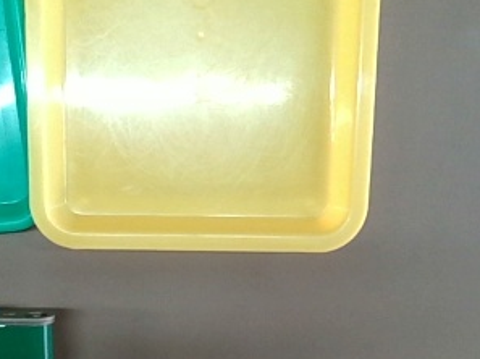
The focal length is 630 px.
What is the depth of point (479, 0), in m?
0.489
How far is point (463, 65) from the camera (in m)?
0.498
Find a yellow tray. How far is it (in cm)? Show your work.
Pixel: (204, 0)
Opposite edges: (28, 60), (374, 60)
Apparent span = 374 - 28 = 346 px
Real span ≈ 26.3 cm
Depth = focal length · real span / apparent span = 630 · 26.3 / 346 = 47.9 cm
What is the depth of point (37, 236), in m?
0.523
